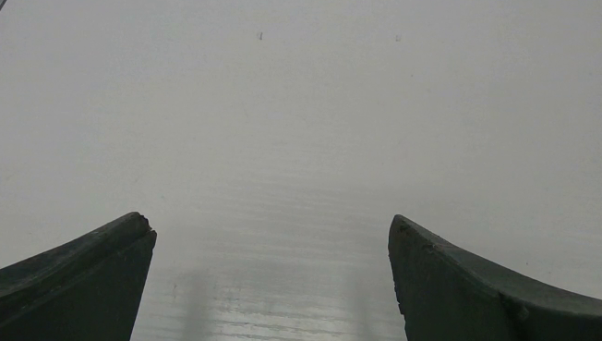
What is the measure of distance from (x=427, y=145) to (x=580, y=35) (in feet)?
0.49

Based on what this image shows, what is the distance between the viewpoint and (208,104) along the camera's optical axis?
24.2cm

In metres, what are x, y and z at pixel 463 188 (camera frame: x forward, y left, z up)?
(0.218, -0.086, -0.010)

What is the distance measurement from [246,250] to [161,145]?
8.2 cm

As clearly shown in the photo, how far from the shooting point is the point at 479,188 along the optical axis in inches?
8.61

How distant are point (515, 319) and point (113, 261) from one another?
9.8 centimetres

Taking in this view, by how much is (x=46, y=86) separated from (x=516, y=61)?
30.3cm

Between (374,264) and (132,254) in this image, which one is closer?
(132,254)

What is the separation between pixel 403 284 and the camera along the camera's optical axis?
133 millimetres

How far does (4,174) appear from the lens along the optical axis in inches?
8.42

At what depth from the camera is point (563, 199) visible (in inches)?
8.54

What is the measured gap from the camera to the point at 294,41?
27.2cm

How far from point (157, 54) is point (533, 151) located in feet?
0.78

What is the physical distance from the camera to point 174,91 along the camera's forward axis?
0.808 ft

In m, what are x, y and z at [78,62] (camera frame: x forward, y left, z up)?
(0.257, 0.147, 0.072)

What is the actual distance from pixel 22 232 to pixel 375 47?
0.23 m

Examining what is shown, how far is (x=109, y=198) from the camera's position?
209 millimetres

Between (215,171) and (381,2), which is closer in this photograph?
(215,171)

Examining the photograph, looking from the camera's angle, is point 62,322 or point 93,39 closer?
point 62,322

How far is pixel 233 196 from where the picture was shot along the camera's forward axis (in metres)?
0.21

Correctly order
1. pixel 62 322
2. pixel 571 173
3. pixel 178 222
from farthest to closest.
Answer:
pixel 571 173
pixel 178 222
pixel 62 322

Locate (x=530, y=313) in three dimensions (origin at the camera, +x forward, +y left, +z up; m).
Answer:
(0.069, -0.039, -0.024)

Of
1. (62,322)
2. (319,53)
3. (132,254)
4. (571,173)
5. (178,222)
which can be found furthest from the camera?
(319,53)
